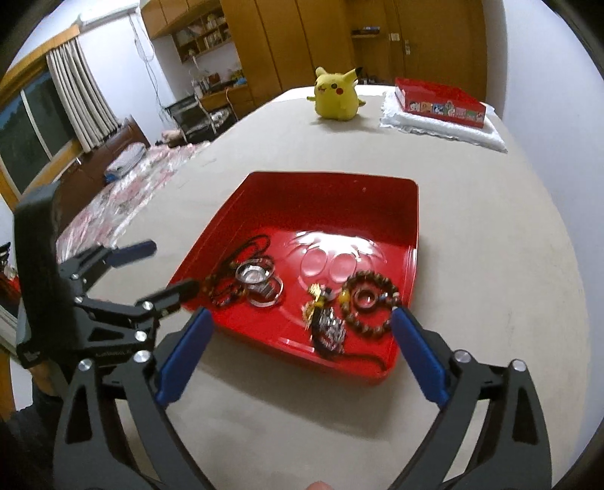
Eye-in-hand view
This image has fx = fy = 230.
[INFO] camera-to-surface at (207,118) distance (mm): 2051
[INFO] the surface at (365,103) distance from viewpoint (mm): 648
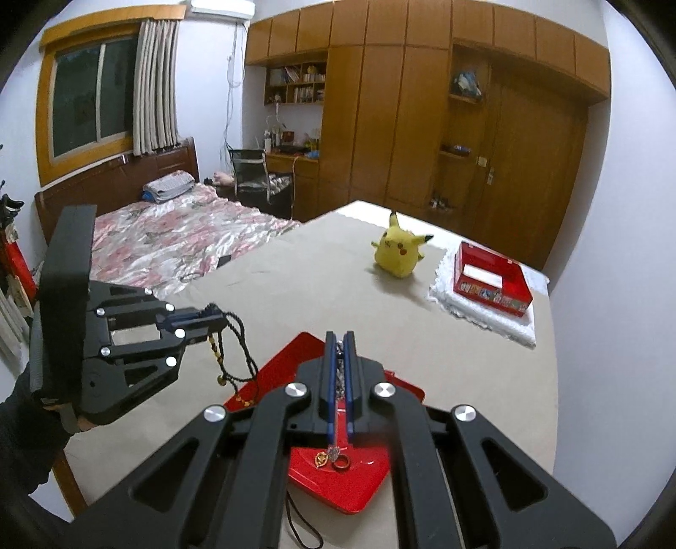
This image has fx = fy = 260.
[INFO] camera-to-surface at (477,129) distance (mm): 1642
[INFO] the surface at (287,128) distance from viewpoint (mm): 2953
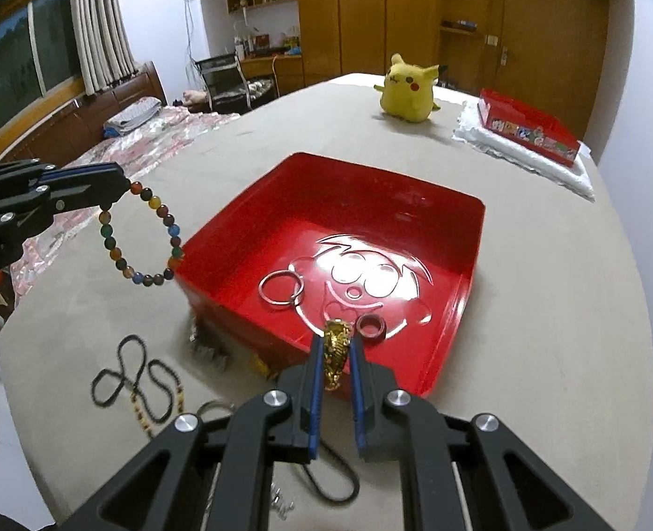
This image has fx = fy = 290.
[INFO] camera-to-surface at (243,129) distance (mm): 606
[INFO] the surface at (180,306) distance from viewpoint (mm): 288
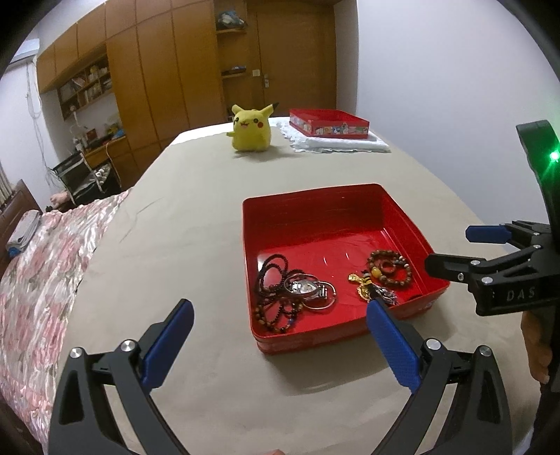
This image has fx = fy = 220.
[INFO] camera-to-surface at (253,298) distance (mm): 274
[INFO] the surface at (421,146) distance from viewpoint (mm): 1113
